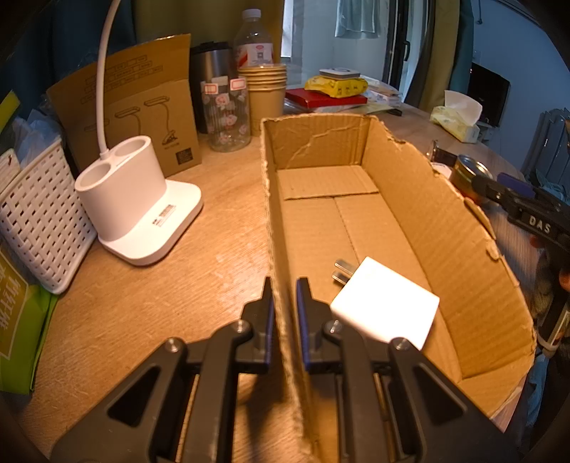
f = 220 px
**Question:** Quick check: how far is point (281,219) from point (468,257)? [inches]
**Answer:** From point (281,219) to point (468,257) it is 5.8 inches.

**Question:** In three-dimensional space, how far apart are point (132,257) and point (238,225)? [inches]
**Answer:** A string stretched from point (132,257) to point (238,225) would measure 3.9 inches.

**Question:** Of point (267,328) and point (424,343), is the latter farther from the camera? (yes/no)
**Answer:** yes

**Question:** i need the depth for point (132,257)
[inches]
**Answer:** The distance from the camera to point (132,257) is 5.8 inches.

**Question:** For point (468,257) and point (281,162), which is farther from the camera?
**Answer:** In this photo, of point (468,257) and point (281,162), the more distant one is point (281,162).

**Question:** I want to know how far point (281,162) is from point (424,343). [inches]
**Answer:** Going straight from point (281,162) to point (424,343) covers 8.7 inches.

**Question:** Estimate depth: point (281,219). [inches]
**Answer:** Point (281,219) has a depth from the camera of 7.2 inches.

